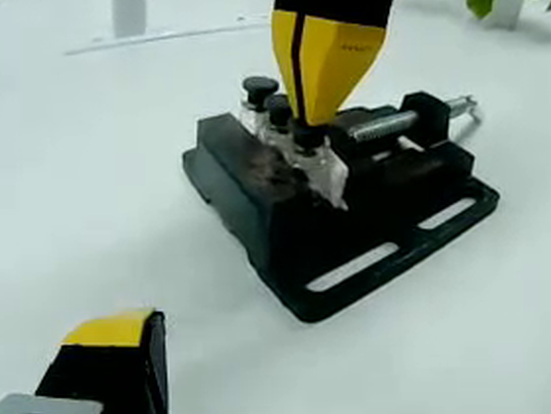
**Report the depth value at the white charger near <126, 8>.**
roughly 40.6 cm

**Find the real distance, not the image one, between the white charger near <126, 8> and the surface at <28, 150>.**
roughly 23.3 cm

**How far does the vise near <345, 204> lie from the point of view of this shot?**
roughly 18.6 cm

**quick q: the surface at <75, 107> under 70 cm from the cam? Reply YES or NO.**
YES

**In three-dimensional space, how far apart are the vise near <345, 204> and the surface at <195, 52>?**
roughly 30.0 cm

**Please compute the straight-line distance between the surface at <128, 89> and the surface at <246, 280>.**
roughly 22.5 cm

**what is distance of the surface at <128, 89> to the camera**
roughly 33.2 cm

